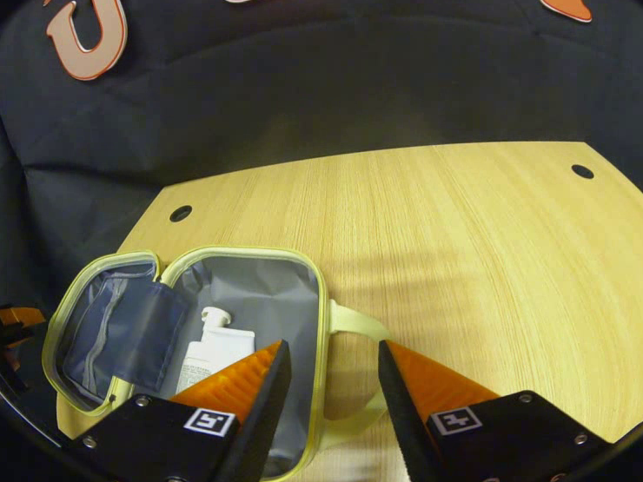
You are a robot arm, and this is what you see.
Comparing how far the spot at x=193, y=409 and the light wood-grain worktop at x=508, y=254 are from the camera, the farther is the light wood-grain worktop at x=508, y=254.
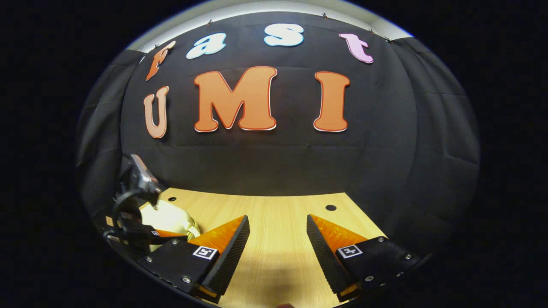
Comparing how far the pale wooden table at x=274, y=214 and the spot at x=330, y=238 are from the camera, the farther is the pale wooden table at x=274, y=214.
